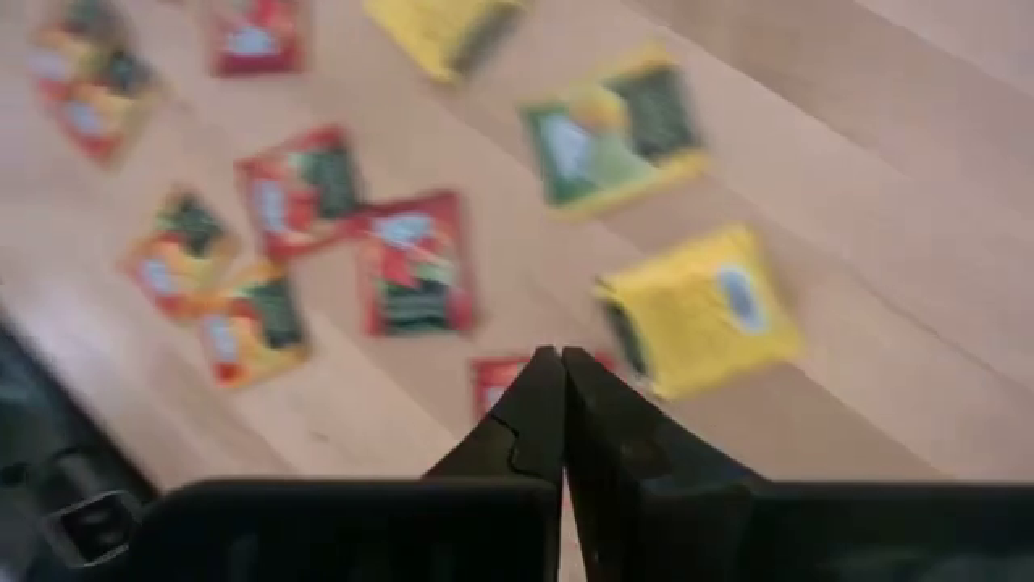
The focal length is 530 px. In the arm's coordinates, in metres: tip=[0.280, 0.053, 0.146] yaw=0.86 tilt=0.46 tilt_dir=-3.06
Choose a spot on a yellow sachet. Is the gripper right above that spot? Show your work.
Yellow sachet: pixel (701, 316)
Where the gripper would land: (643, 314)
Error right in the picture ~ 0.028 m
Error up in the picture ~ 0.000 m
Picture right, in the arm's axes = (cos(yaw), sin(yaw)) = (cos(0.86), sin(0.86)) = (0.652, 0.758)
Picture up, in the arm's axes = (-sin(yaw), cos(yaw)) = (-0.758, 0.652)
Move = error right * picture right + error up * picture up = 0.028 * (0.652, 0.758) + 0.000 * (-0.758, 0.652) = (0.018, 0.021) m
Goal = tip + move = (0.280, 0.053) + (0.018, 0.021) = (0.298, 0.074) m
Distance to move = sqrt(0.018**2 + 0.021**2) = 0.028 m
Lined up (within 0.02 m)? 0.028 >= 0.02, so no
